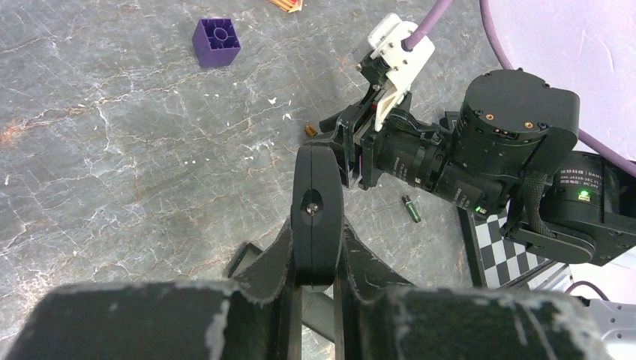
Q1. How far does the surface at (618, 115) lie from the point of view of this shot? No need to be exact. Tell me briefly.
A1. Around 61 centimeters.

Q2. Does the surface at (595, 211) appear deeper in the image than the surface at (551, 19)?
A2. no

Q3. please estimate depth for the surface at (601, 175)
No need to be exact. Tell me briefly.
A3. Close to 24 centimeters.

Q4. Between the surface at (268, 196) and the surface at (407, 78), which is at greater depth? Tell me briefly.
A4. That's the surface at (268, 196).

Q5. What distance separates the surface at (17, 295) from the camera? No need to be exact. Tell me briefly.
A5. That's 24 centimeters.

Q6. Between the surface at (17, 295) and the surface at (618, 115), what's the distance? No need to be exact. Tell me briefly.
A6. I get 90 centimeters.

